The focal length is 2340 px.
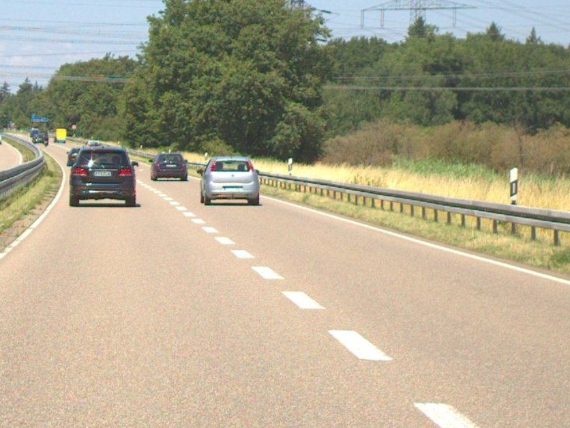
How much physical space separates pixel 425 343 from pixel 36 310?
4.49 metres

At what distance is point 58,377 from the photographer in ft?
50.9

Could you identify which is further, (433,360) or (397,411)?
(433,360)

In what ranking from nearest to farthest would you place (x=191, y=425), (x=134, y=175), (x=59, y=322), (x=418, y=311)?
(x=191, y=425)
(x=59, y=322)
(x=418, y=311)
(x=134, y=175)

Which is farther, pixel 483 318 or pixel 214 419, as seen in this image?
pixel 483 318

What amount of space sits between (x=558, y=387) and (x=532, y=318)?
593cm

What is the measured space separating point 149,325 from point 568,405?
632cm

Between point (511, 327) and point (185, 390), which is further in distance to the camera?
point (511, 327)

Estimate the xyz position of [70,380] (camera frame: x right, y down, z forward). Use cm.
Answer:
(-141, 109, 1529)

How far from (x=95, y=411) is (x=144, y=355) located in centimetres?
367

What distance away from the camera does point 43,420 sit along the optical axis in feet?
42.6

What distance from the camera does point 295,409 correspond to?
45.4ft

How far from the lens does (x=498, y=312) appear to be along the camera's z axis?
2224 cm

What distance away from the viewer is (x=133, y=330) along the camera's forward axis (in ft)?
63.8

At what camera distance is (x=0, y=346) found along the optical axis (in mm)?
17901

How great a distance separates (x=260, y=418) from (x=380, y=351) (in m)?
4.54

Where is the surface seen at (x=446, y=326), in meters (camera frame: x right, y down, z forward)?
(1.40, 0.97, 20.44)

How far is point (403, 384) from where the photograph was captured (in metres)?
15.3

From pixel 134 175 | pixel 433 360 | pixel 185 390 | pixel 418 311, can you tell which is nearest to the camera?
pixel 185 390

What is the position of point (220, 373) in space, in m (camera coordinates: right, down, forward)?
(-0.44, 1.07, 15.87)

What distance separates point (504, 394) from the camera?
48.6 ft

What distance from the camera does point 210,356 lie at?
17172mm

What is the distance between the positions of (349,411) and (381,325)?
21.9 feet
